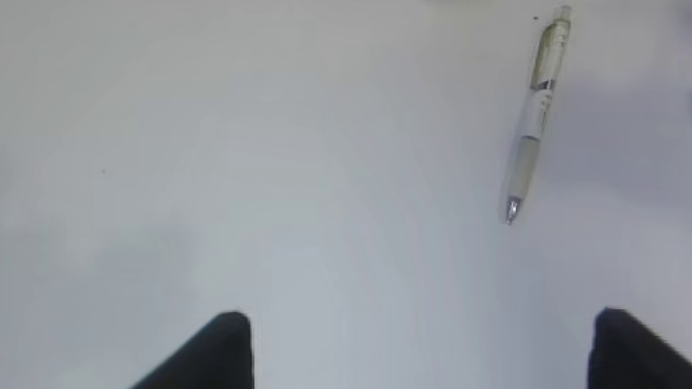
From the tips of the fingers, how far forward along the approach axis is the pen at (554, 39)? [cm] Round it. -> 34 centimetres.
How far left or right of the fingertips is the pen at (554, 39)? [cm] Round it. -> Right by 9 centimetres.
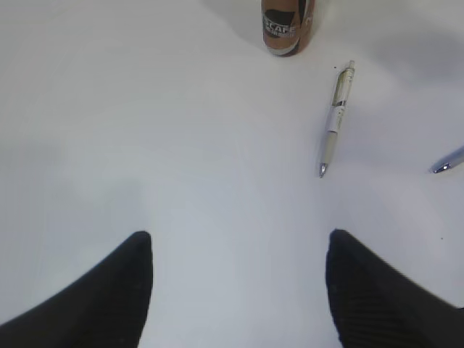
From the tips of the fingers, how far forward along the approach axis is the pen at (345, 77)? [cm] Round it. -> 33 centimetres.
How far left or right of the fingertips is the pen at (345, 77)? [cm] Round it. -> Right by 13 centimetres.
